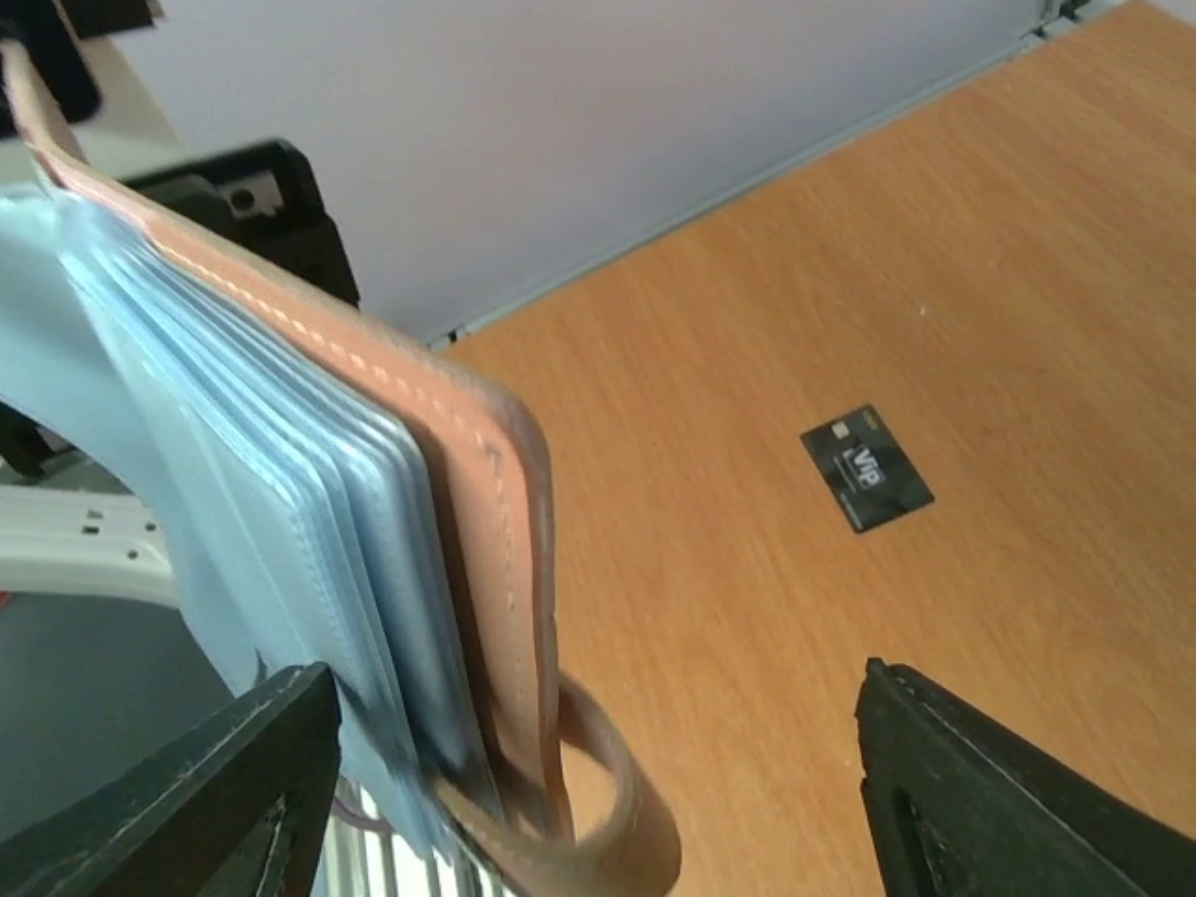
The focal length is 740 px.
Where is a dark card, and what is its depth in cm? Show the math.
Location: (873, 481)
Edges: (832, 489), (901, 448)
Size in the image = √((901 - 832)² + (489 - 448)²) = 80 px
Actual size ≈ 5.2 cm
Distance from the camera = focal length · actual size / size in the image = 740 · 5.2 / 80 = 48.1 cm
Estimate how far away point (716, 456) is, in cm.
52.7
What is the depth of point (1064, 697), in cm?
37.8
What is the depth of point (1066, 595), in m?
0.402
